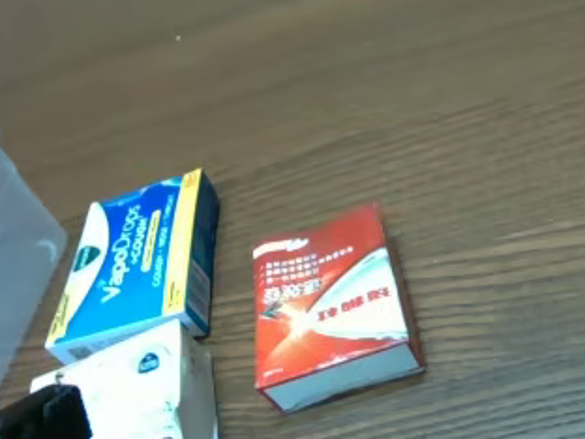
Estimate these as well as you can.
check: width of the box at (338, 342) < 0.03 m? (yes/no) no
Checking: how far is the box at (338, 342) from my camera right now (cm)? 27.4 cm
